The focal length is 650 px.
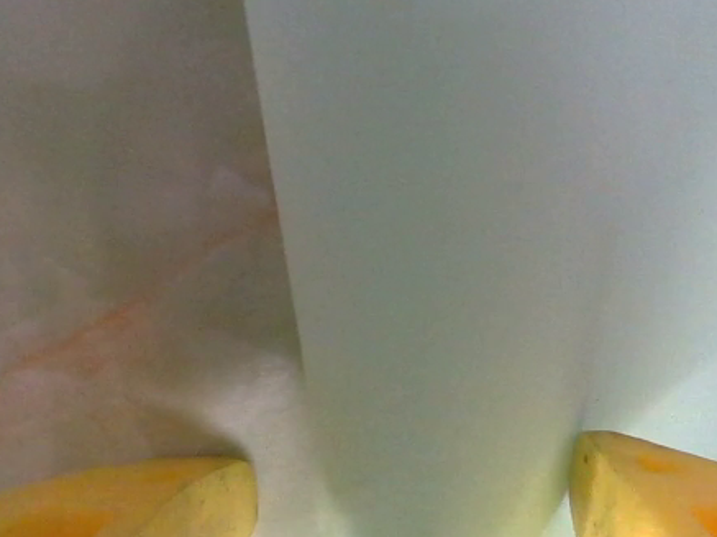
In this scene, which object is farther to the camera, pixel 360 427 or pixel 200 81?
pixel 360 427

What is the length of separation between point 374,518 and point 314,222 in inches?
2.17

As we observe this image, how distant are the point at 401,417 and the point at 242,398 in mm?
23

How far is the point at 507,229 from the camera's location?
0.268 ft

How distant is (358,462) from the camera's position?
0.097 metres

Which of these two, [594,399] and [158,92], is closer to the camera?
[158,92]

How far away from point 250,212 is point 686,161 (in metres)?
0.058

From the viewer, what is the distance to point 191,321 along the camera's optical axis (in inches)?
3.02

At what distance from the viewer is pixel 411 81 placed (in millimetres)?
68

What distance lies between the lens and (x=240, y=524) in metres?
0.092

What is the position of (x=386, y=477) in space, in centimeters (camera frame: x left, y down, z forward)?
(-0.4, 3.2, 10.0)

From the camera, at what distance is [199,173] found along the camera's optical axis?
0.067 meters

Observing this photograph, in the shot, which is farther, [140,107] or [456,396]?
[456,396]

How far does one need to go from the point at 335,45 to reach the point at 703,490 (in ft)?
0.208

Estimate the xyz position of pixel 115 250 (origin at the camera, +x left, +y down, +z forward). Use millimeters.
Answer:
(26, -2, 70)

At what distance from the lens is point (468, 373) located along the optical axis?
93mm

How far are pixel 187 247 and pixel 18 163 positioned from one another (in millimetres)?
18

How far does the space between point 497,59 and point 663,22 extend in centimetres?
2.2

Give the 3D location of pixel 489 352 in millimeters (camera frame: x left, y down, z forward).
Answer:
(-19, 12, 92)

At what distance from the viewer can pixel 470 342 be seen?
9.0cm

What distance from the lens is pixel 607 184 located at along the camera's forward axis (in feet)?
0.270
